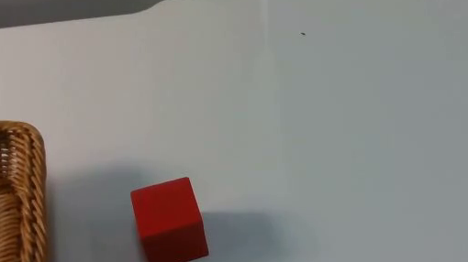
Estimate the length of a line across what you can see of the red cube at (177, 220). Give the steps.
Real size ~ 4.8 cm
Endpoints: (139, 232), (200, 214)
Size in pixels = sqrt((200 - 139)**2 + (232 - 214)**2) = 64 px
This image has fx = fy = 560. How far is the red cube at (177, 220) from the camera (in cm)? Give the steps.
Depth = focal length * real size / size in pixels = 560 * 4.8 / 64 = 42.0 cm
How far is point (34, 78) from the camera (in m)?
0.644
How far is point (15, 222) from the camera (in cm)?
48.0
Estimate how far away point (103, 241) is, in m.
0.487
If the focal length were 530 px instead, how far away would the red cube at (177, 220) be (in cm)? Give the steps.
Depth = focal length * real size / size in pixels = 530 * 4.8 / 64 = 39.8 cm
